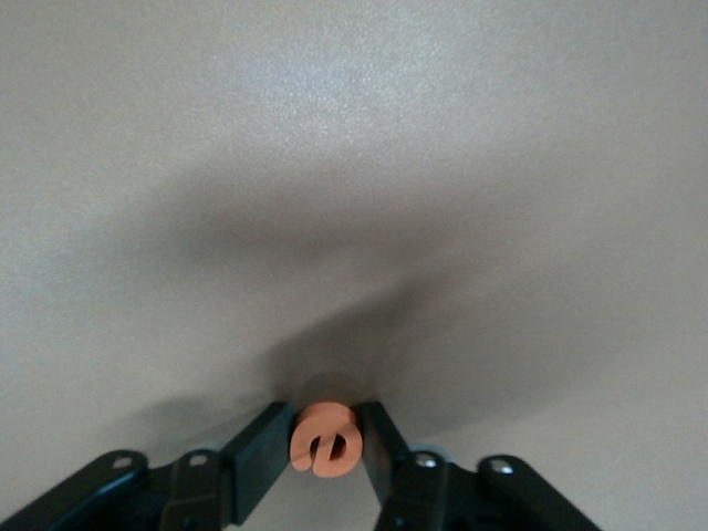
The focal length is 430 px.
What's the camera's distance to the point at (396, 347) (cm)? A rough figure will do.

15 centimeters from the camera.

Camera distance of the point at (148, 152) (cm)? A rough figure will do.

It's about 13 centimeters away.

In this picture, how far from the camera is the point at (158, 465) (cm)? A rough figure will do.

Approximately 16 centimeters.

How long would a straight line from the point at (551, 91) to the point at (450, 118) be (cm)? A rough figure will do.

3 centimeters

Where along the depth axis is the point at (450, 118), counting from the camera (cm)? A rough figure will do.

13 centimeters from the camera.

